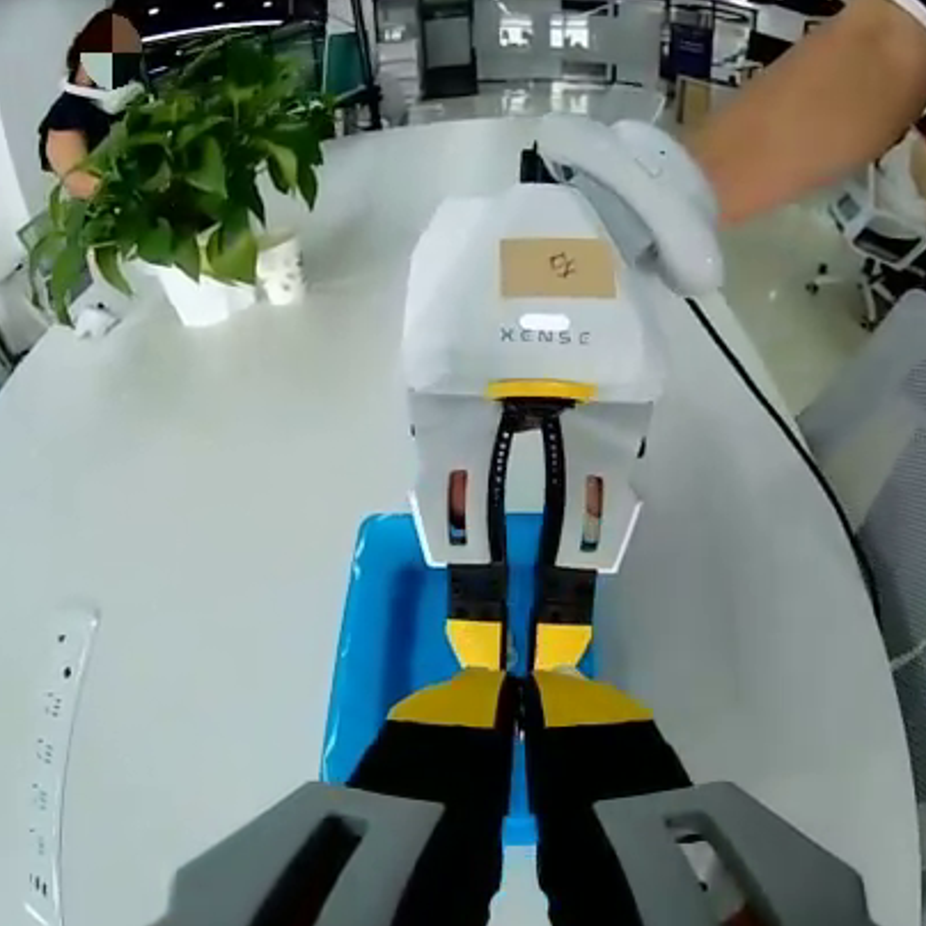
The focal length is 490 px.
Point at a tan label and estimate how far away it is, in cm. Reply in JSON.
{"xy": [539, 267], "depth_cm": 10.1}
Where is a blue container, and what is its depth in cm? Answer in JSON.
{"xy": [397, 652], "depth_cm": 25.4}
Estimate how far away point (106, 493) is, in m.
0.33
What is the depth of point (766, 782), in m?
0.19
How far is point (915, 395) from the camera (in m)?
0.28
